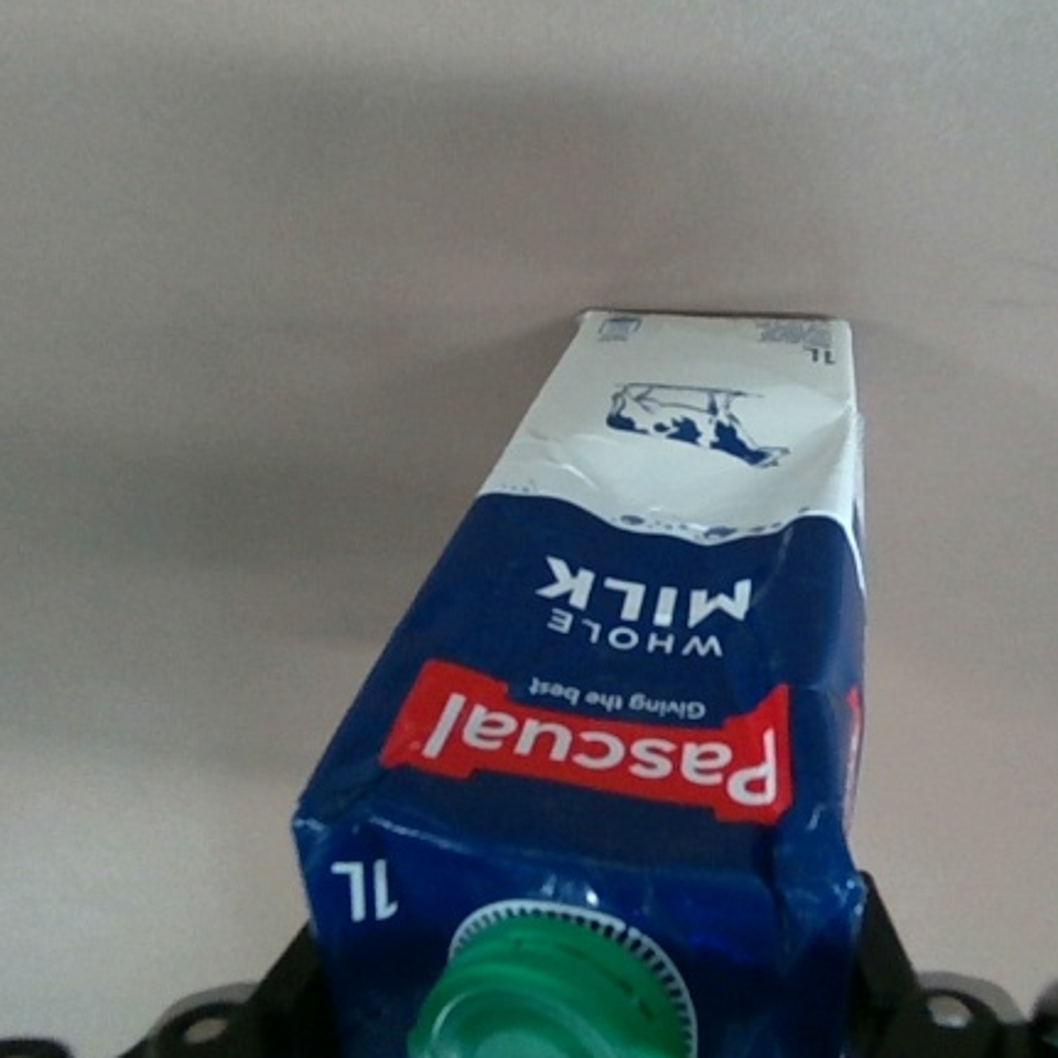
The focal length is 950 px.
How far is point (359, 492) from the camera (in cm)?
30.0
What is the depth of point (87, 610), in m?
0.326
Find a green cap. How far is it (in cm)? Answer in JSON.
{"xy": [551, 1032], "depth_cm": 10.6}
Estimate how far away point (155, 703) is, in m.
0.345
